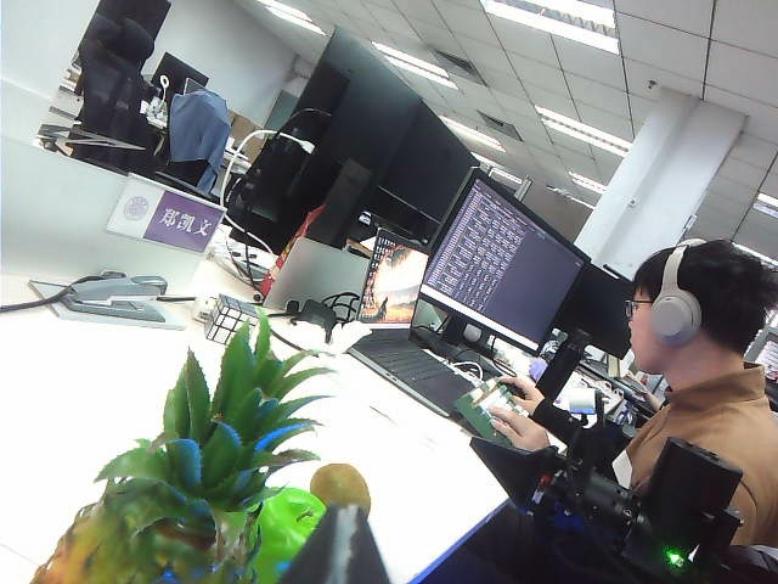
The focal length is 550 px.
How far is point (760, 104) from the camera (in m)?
3.75
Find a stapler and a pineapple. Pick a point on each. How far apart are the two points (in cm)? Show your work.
Stapler: at (123, 297), depth: about 72.8 cm
Pineapple: at (174, 517), depth: about 25.7 cm
Gap across the image: about 27.6 cm
Depth gap = 72.8 - 25.7 = 47.1 cm
Straight-line distance = sqrt(gap across the image^2 + depth gap^2) = sqrt(27.6^2 + 47.1^2) = 54.6 cm
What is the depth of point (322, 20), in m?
6.13
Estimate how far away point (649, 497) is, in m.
0.47
